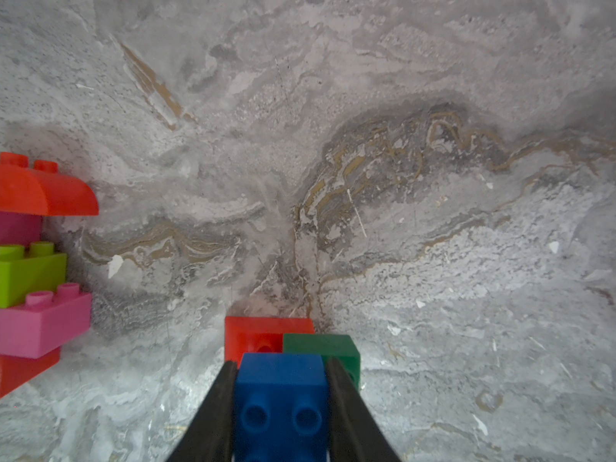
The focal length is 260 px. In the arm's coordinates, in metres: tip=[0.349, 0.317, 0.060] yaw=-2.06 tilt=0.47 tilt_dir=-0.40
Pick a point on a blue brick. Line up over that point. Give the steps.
Blue brick: at (280, 387)
Going straight down, the gripper lands at: (285, 374)
Error right in the image: about -0.001 m
Error up in the image: about 0.006 m (as if seen from straight overhead; perspective puts the point's pixel below the landing spot)
Image right, in the arm's axes = (cos(yaw), sin(yaw)) = (cos(-2.06), sin(-2.06)) = (-0.470, -0.883)
Image up, in the arm's axes = (-sin(yaw), cos(yaw)) = (0.883, -0.470)
Move = error right * image right + error up * image up = -0.001 * (-0.470, -0.883) + 0.006 * (0.883, -0.470) = (0.006, -0.002) m
Target = tip + move = (0.349, 0.317) + (0.006, -0.002) = (0.355, 0.315) m
Length of the move = sqrt(0.006^2 + (-0.002)^2) = 0.006 m
Lined up already (within 0.02 m)? 0.006 < 0.02, so yes
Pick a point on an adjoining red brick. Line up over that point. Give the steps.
Adjoining red brick: at (259, 332)
Going straight down, the gripper lands at: (285, 374)
Error right in the image: about -0.014 m
Error up in the image: about 0.003 m
Image right, in the arm's axes = (cos(yaw), sin(yaw)) = (cos(-2.06), sin(-2.06)) = (-0.470, -0.883)
Image up, in the arm's axes = (-sin(yaw), cos(yaw)) = (0.883, -0.470)
Move = error right * image right + error up * image up = -0.014 * (-0.470, -0.883) + 0.003 * (0.883, -0.470) = (0.009, 0.011) m
Target = tip + move = (0.349, 0.317) + (0.009, 0.011) = (0.358, 0.328) m
Length of the move = sqrt(0.009^2 + 0.011^2) = 0.014 m
Lined up already (within 0.02 m)? 0.014 < 0.02, so yes
